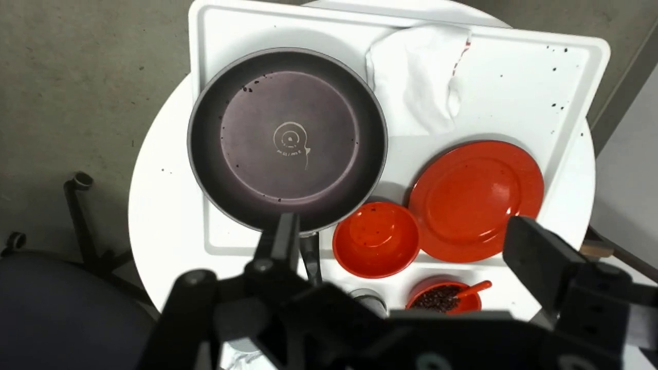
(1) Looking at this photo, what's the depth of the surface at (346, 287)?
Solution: 79.7 cm.
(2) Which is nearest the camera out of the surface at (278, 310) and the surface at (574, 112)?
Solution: The surface at (278, 310).
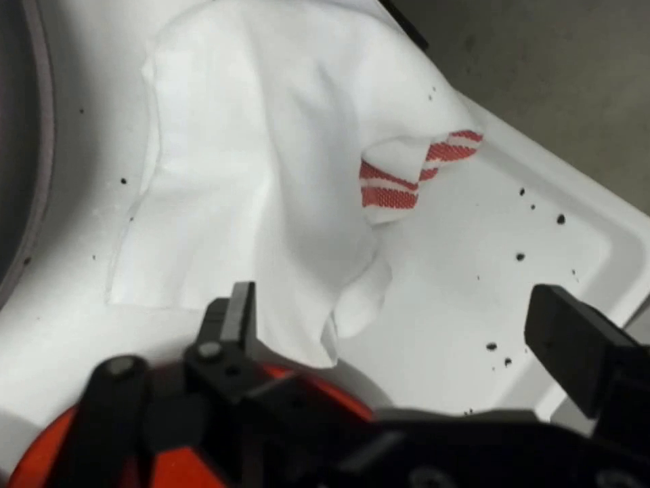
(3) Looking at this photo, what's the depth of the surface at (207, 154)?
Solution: 24.2 cm.
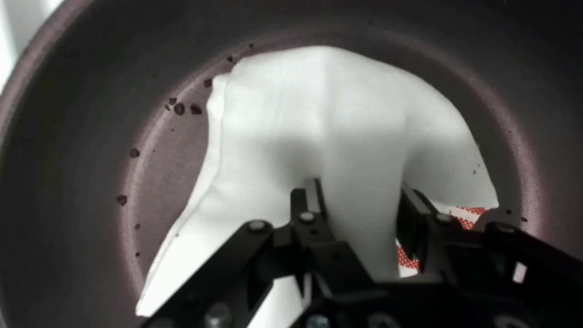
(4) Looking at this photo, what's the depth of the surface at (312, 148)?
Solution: 17.3 cm.
